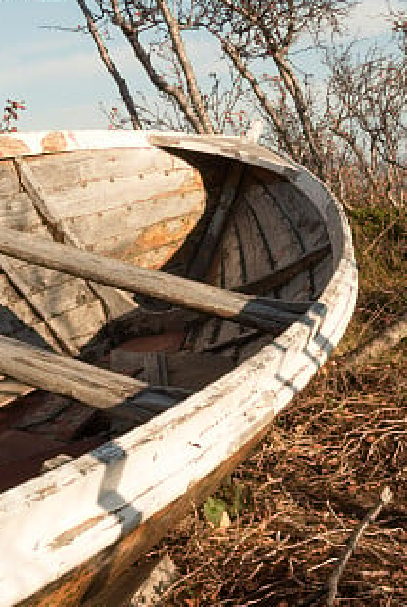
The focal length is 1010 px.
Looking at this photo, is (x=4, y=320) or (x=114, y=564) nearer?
(x=114, y=564)

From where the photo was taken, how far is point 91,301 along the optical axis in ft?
18.2

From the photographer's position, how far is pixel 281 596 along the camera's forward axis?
3550 mm

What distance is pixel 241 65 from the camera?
11.5 metres

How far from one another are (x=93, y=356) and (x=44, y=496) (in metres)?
3.20

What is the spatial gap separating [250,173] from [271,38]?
5146 mm

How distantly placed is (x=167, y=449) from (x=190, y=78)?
9288 mm

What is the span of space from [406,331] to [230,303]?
2.16 metres

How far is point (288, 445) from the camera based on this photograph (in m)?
4.88

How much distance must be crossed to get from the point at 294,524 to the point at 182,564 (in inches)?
21.0

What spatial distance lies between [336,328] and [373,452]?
128 centimetres

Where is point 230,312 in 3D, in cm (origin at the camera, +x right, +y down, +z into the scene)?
(10, 3, 387)

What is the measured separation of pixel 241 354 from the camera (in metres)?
4.79

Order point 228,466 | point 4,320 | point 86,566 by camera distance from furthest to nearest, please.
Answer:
point 4,320 → point 228,466 → point 86,566

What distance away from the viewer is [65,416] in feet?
14.2

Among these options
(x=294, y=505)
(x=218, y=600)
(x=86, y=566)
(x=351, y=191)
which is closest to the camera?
(x=86, y=566)

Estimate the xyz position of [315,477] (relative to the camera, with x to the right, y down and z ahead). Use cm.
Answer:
(50, 78, 464)

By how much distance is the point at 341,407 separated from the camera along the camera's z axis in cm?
530

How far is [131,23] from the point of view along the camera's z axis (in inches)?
443

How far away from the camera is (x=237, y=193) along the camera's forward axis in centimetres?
676

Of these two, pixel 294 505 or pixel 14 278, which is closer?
pixel 294 505

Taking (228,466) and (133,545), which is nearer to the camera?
(133,545)

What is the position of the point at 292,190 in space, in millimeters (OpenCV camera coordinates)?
(533, -689, 6135)
